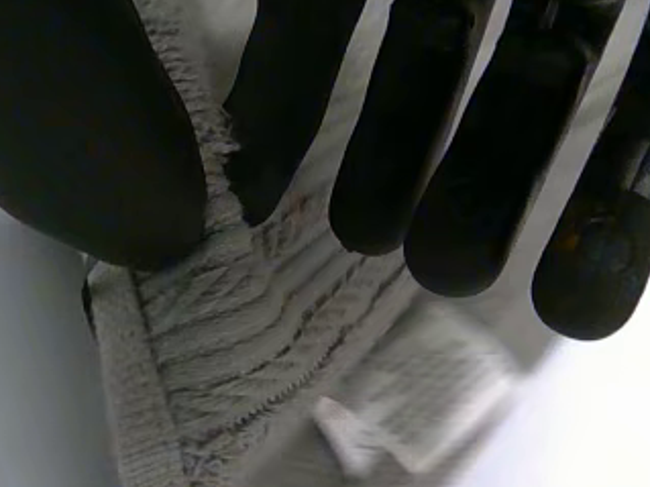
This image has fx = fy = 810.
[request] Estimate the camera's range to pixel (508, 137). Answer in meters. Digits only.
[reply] 0.123
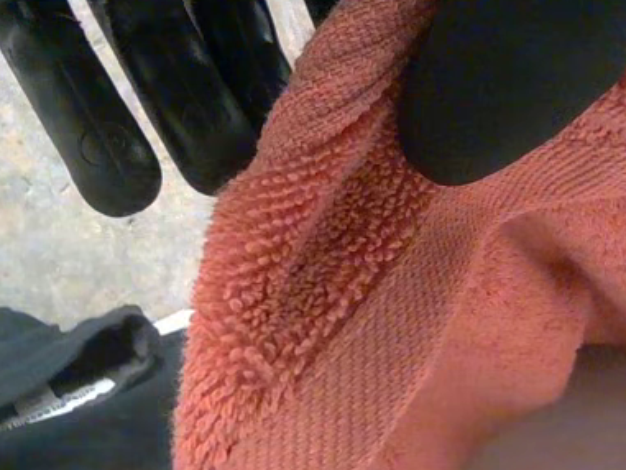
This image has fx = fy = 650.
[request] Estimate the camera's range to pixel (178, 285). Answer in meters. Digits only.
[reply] 0.622
